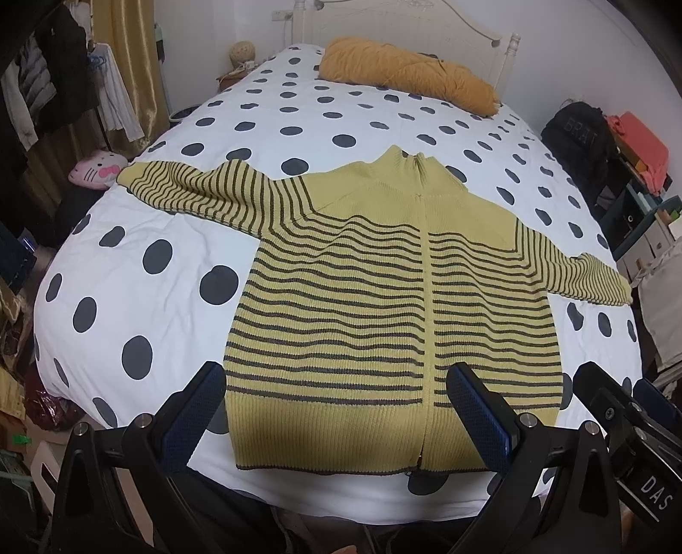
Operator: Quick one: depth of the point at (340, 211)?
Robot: Its depth is about 44.0 centimeters.
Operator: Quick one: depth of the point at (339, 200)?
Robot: Its depth is about 45.5 centimeters.
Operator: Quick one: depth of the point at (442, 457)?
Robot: Its depth is about 24.9 centimeters.
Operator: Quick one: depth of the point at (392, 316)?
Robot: Its depth is about 34.3 centimeters.
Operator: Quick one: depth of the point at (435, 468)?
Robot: Its depth is about 24.5 centimeters.
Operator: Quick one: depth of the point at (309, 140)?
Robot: Its depth is about 58.1 centimeters.
